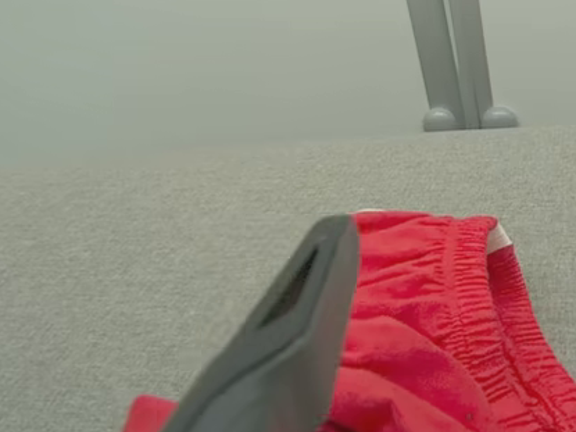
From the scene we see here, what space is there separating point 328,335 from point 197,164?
412 mm

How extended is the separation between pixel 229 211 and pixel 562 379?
237mm

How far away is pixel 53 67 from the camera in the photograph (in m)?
0.92

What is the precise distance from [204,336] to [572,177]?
0.20 metres

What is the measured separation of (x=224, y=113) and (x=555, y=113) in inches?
15.55

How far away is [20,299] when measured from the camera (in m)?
0.41

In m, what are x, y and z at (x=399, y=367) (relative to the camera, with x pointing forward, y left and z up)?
(0.191, -0.031, -0.042)

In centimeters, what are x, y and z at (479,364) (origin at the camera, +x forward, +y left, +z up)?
(21.9, -6.2, -4.9)

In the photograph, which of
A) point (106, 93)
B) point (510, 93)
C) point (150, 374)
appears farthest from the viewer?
point (106, 93)

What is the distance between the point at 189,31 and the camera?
2.663ft

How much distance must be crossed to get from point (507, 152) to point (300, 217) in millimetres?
129

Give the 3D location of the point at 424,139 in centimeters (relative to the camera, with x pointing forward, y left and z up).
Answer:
(44.0, -8.8, 4.9)

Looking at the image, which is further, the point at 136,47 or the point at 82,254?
the point at 136,47

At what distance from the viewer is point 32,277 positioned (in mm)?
421

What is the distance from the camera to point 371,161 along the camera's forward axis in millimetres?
433

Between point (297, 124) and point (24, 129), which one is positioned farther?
point (24, 129)

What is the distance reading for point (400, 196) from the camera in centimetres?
38.4

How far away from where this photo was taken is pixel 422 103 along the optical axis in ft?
2.47

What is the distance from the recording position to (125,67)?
34.50 inches

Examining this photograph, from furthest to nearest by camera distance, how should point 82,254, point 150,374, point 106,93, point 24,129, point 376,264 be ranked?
point 24,129, point 106,93, point 82,254, point 150,374, point 376,264

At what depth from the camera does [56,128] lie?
3.205 feet

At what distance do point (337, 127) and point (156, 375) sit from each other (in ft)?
1.75

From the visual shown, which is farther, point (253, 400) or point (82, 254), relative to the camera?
point (82, 254)
